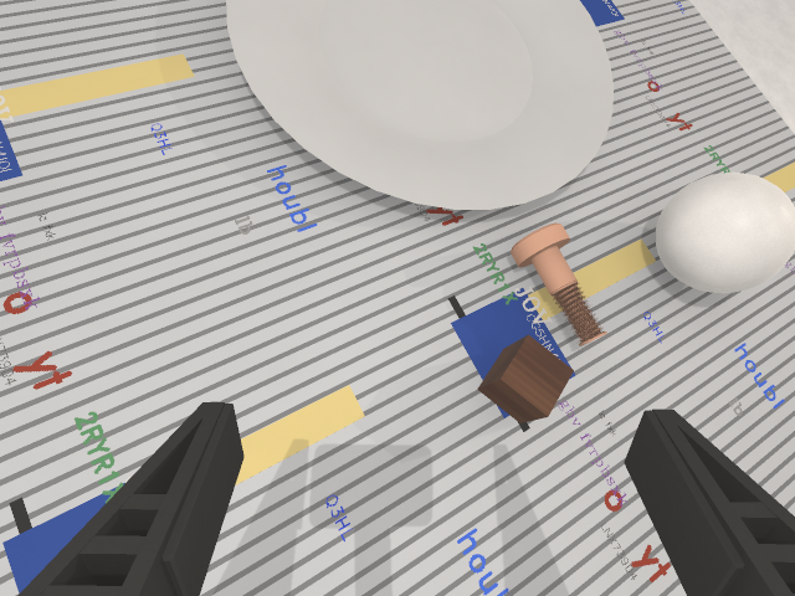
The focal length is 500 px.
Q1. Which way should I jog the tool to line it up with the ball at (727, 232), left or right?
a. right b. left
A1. a

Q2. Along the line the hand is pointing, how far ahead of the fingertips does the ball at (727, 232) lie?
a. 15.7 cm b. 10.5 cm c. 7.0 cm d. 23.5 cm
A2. a

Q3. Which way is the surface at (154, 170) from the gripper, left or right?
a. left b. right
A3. a

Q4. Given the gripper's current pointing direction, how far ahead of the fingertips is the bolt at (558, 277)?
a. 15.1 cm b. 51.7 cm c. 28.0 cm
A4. a

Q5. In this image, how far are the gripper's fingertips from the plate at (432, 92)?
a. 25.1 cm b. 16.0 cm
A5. a

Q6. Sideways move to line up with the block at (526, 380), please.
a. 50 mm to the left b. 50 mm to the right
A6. b

